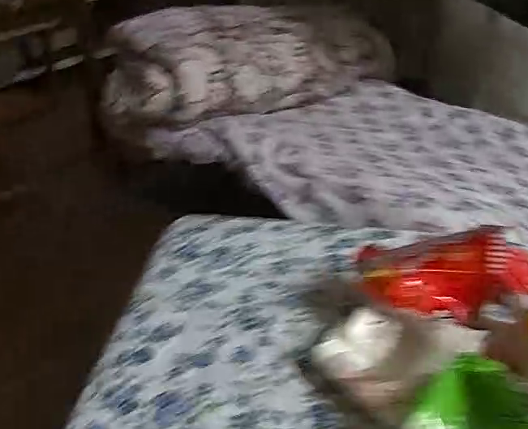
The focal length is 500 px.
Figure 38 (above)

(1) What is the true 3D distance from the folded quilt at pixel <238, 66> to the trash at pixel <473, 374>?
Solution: 45.0 inches.
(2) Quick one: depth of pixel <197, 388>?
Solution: 11.6 inches.
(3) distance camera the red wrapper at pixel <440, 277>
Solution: 12.3 inches.
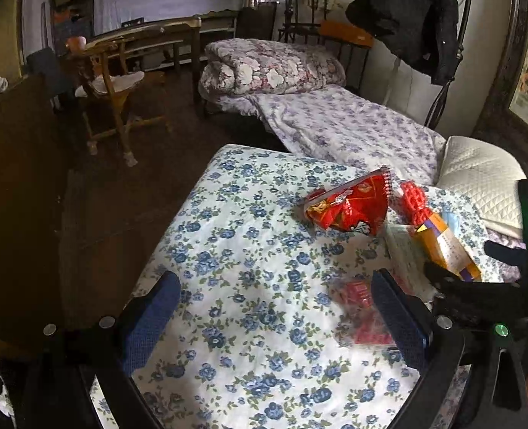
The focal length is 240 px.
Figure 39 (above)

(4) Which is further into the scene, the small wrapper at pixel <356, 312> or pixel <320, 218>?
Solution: Pixel <320, 218>.
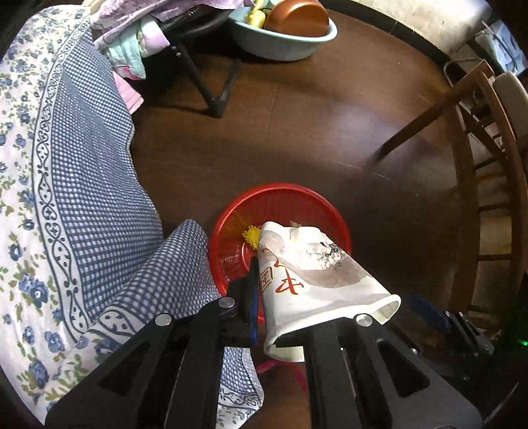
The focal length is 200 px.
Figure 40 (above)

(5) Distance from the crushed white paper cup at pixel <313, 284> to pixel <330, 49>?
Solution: 35.3 inches.
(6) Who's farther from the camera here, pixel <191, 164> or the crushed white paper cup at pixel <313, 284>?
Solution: Pixel <191, 164>.
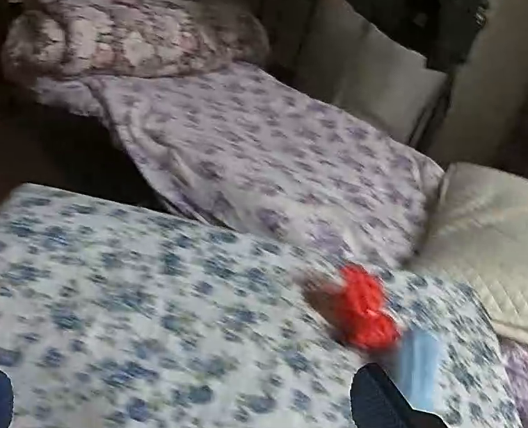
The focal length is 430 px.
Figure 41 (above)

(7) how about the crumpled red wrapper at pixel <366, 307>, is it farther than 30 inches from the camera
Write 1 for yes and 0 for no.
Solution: 0
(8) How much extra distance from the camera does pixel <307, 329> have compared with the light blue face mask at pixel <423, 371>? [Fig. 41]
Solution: 1.8 inches.
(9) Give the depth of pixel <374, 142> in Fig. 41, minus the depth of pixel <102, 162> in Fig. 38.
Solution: -27.3 inches.
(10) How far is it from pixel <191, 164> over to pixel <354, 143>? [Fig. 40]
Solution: 17.8 inches.
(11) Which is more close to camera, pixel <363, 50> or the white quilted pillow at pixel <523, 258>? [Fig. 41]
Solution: The white quilted pillow at pixel <523, 258>.
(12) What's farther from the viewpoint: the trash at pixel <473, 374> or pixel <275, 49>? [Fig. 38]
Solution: Pixel <275, 49>.
